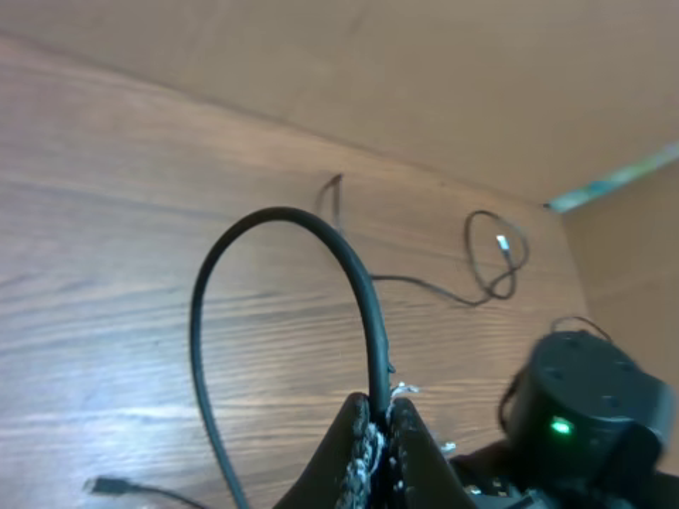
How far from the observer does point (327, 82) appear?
23.96 inches

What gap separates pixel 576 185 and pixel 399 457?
1.047m

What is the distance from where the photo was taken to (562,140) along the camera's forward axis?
78.9 centimetres

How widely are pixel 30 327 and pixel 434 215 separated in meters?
0.582

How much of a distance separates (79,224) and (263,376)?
0.238m

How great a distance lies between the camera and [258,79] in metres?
0.592

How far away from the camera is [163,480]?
0.424 meters

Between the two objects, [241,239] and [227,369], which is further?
[241,239]

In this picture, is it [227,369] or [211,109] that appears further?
[211,109]

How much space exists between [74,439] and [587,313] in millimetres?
960

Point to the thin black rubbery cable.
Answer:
[279,214]

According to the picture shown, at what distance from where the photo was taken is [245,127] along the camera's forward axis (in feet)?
2.057

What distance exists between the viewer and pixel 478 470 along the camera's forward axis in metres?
0.243

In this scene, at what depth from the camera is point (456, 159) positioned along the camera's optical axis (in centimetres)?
81.1

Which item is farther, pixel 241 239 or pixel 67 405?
pixel 241 239

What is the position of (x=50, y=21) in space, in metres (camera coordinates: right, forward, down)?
(-0.290, 0.492, -0.235)

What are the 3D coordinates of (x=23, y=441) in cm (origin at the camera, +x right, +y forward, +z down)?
(-24.7, 38.5, 14.8)

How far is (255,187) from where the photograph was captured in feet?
1.972
